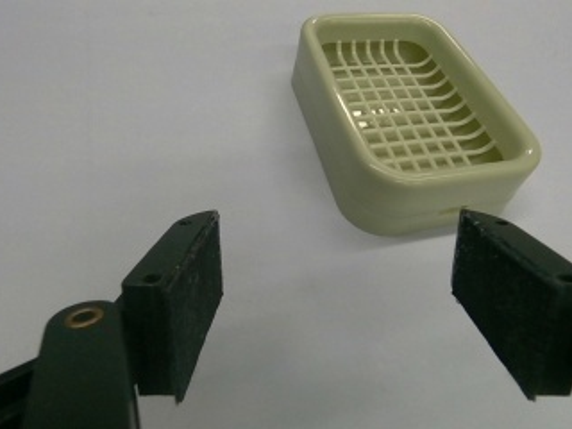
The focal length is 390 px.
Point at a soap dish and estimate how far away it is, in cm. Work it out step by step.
Location: (413, 115)
Endpoints: (317, 149), (492, 82)
Size in pixels = √((492 - 317)² + (149 - 82)²) = 187 px
Physical size ≈ 9.2 cm
Depth = focal length · physical size / size in pixels = 390 · 9.2 / 187 = 19.2 cm
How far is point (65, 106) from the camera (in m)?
0.191
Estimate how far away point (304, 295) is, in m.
0.147
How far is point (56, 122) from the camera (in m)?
0.184
